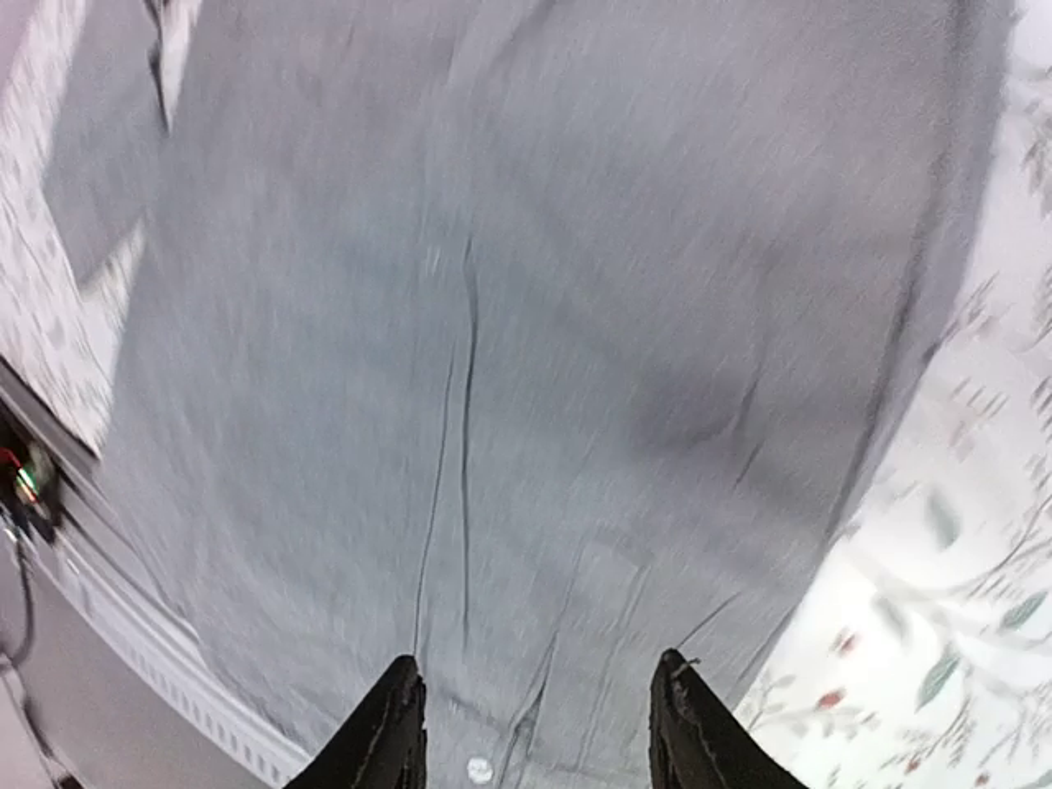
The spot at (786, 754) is 0.0 cm above the table.
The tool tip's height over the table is 9.4 cm.
